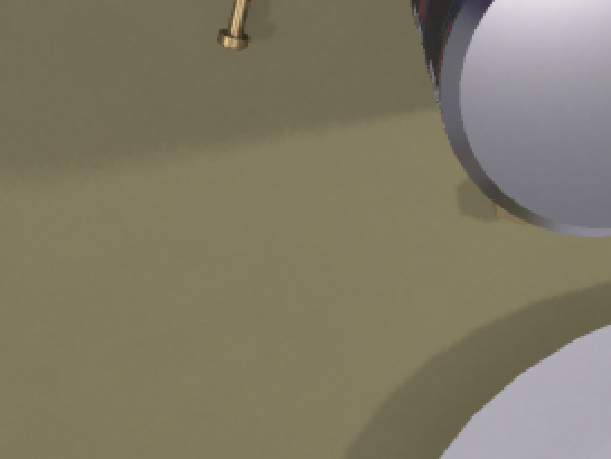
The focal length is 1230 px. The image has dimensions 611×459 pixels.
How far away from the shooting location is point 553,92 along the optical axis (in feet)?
0.868

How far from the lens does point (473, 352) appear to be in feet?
1.373

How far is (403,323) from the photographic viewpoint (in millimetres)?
414

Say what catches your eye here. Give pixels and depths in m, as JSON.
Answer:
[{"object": "can", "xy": [591, 43], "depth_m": 0.260}]

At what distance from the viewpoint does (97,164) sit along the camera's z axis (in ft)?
1.284

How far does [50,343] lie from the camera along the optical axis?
419mm

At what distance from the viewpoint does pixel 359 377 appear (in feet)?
1.388
